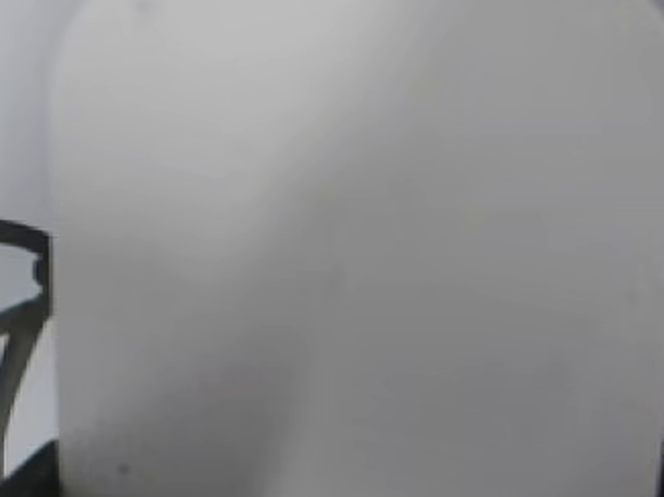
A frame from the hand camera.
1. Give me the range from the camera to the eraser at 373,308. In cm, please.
9.4
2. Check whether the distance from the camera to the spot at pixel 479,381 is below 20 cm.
Yes
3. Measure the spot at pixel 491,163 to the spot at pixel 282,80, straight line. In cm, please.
2.1
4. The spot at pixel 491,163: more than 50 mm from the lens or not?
Yes
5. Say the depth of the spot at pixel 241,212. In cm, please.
9.4
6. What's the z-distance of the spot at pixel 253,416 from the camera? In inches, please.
3.8
